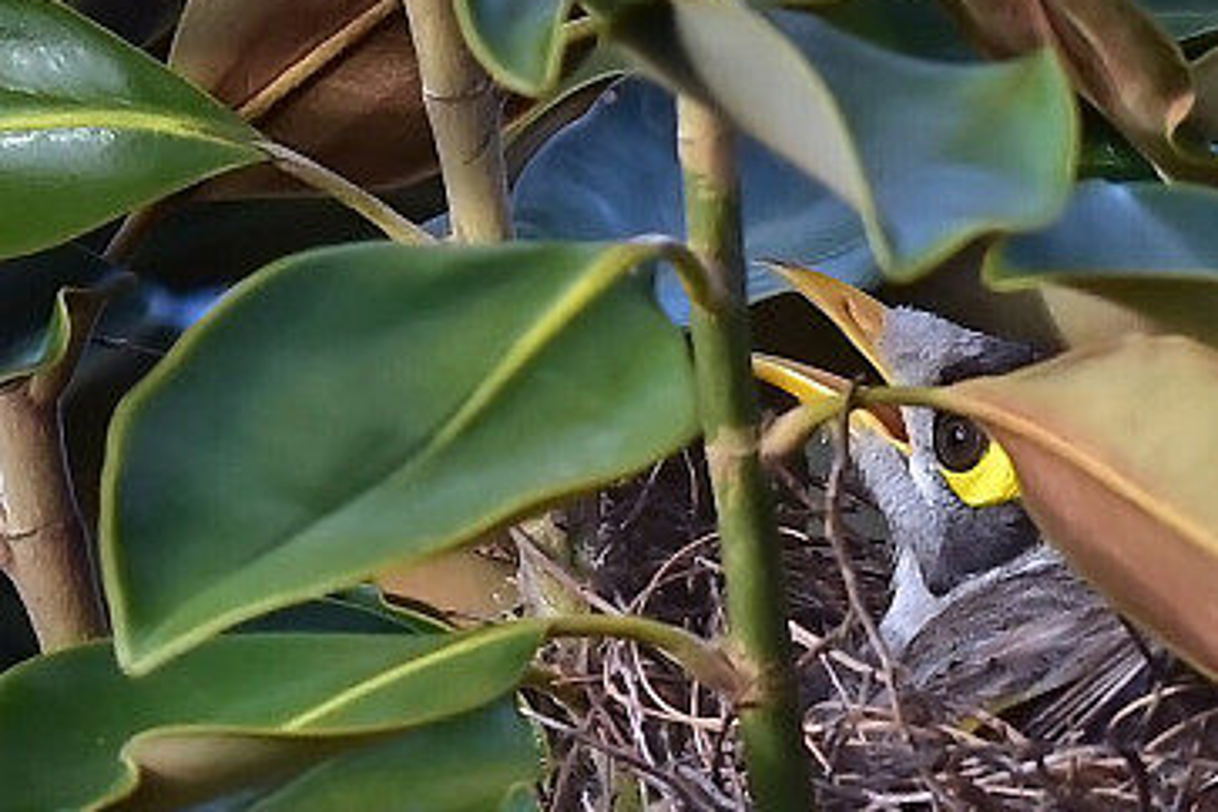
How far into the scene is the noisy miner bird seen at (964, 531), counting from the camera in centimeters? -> Approx. 92.0 centimetres
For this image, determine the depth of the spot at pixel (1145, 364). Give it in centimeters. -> Approx. 69.5 centimetres
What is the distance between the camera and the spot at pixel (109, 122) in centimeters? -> Approx. 76.5 centimetres
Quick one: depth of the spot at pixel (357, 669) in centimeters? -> Approx. 69.2 centimetres
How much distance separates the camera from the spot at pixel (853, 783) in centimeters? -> Approx. 81.2 centimetres
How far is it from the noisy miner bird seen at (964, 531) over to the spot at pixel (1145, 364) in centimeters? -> Approx. 23.0 centimetres
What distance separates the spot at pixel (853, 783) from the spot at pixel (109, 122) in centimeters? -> Approx. 14.9 centimetres
